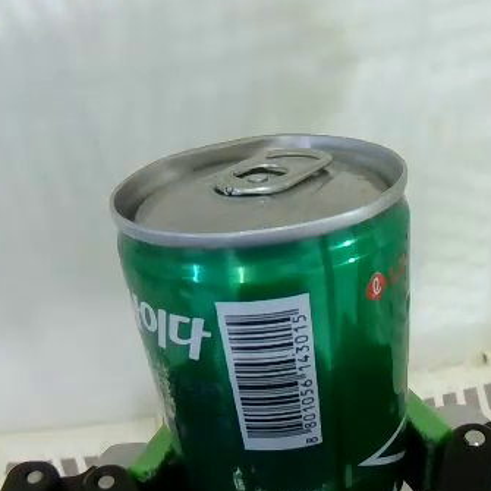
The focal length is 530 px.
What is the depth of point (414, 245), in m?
0.220
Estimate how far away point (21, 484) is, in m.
0.097
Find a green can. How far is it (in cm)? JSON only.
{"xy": [261, 245], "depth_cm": 8.3}
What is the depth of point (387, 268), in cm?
9.2
